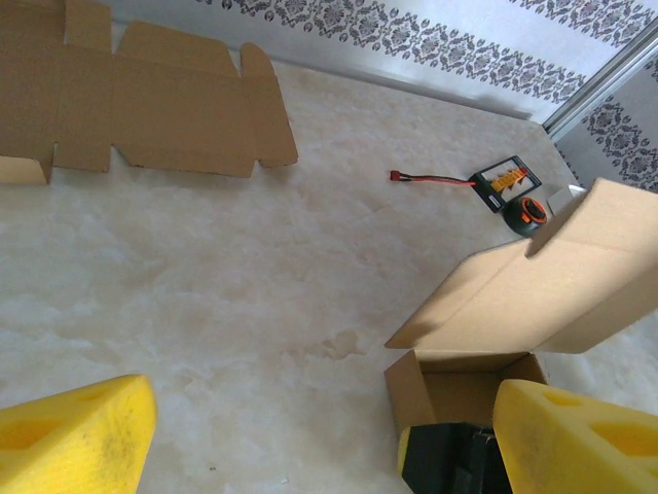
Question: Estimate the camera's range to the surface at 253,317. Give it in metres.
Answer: The depth is 0.369 m.

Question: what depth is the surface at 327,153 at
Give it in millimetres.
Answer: About 527 mm from the camera.

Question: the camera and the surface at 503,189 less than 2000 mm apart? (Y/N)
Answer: Y.

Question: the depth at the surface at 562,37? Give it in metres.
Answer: 0.702 m or so.

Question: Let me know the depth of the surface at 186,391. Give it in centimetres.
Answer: It's about 31.5 cm away.

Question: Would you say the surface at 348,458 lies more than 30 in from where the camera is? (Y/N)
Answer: N.

